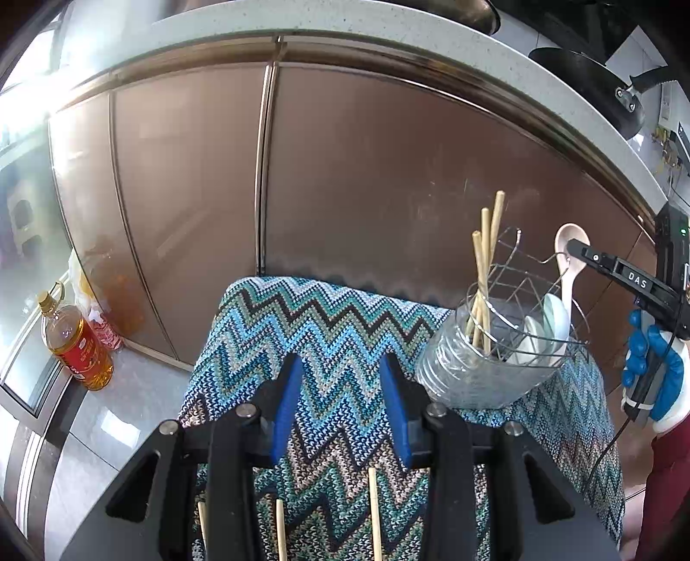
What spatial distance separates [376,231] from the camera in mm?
294

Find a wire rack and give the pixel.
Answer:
(495, 354)

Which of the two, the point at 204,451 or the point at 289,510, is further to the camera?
the point at 289,510

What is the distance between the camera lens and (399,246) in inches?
11.97

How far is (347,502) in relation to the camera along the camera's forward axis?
16.1 centimetres

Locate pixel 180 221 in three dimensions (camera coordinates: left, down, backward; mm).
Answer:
(224, -97, -311)

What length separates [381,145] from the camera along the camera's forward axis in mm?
229

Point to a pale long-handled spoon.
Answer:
(568, 275)

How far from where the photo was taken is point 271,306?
0.295 meters

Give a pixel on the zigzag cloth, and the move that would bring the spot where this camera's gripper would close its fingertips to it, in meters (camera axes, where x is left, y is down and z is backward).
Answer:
[327,327], offset (0.015, 0.006, -0.161)

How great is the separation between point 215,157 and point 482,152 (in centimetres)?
28.9

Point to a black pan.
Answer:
(604, 82)

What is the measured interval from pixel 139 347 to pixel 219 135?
67.9cm

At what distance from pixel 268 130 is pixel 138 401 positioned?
0.771 m

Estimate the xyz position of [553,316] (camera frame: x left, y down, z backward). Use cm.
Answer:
(-16.4, 2.0, -15.6)

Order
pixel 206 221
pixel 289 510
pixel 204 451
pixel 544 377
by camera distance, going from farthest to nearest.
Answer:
pixel 206 221 > pixel 544 377 > pixel 289 510 > pixel 204 451

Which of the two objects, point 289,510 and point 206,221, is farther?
point 206,221

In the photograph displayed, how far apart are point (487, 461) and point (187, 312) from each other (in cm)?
51.2

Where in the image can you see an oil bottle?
[75,340]

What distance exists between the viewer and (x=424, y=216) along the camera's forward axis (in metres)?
0.274

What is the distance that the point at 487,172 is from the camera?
8.91 inches

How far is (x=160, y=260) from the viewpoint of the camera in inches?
14.39
